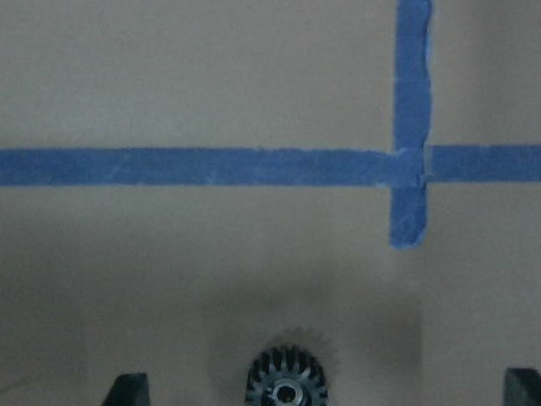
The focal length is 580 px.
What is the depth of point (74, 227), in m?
0.155
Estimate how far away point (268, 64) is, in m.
0.149
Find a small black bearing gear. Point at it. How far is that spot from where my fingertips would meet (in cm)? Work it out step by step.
Where the fingertips would meet: at (322, 383), depth ~ 16.0 cm
Small black bearing gear: at (287, 385), depth ~ 15.6 cm
Ahead = object depth - fingertip depth = 15.6 - 16.0 = -0.4 cm
Right of the fingertips ~ -1.0 cm
Down from the fingertips ~ -0.1 cm
Total distance = sqrt(ahead**2 + right**2 + down**2) = sqrt((-0.4)**2 + (-1.0)**2 + (-0.1)**2) = 1.1 cm
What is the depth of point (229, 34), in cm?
14.8
